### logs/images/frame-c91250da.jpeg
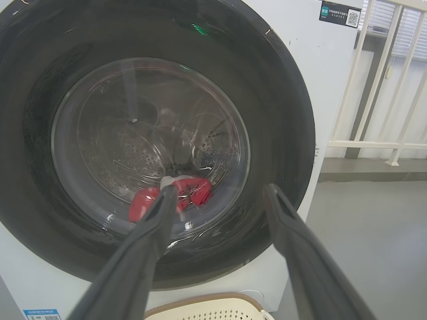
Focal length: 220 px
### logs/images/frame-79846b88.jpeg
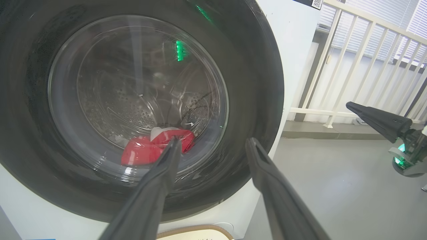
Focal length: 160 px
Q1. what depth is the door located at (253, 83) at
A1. around 26.9 cm

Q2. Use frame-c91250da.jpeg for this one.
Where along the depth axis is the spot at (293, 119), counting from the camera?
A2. around 30.0 cm

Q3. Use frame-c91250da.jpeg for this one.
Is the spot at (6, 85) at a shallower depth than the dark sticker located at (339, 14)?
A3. yep

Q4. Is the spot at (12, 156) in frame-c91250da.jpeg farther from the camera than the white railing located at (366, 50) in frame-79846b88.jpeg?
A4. nope

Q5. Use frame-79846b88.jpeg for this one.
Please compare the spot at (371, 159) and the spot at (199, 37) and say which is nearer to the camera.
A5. the spot at (199, 37)

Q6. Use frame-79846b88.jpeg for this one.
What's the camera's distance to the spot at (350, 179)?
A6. around 99.7 cm

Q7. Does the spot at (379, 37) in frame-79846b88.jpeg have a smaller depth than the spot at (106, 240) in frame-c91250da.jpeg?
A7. nope

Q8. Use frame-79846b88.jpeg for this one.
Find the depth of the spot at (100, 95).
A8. around 34.1 cm

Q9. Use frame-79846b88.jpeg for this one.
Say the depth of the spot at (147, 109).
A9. around 38.4 cm

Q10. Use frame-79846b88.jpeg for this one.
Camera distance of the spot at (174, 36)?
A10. around 26.0 cm

